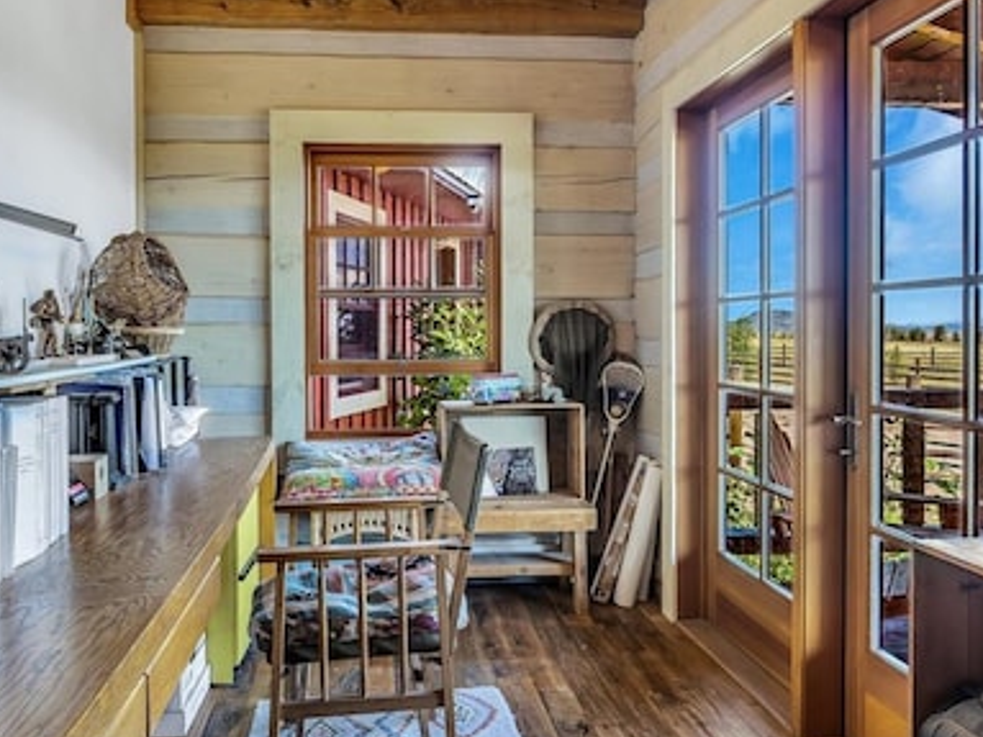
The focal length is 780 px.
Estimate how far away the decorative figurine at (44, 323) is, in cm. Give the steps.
Endpoints: (45, 289), (53, 356)
Physical span ≈ 19.6 cm
Span in the image = √((53 − 45)² + (356 − 289)²) = 67 px
Distance = focal length × physical span ÷ span in the image = 780 × 19.6 ÷ 67 = 228.2 cm
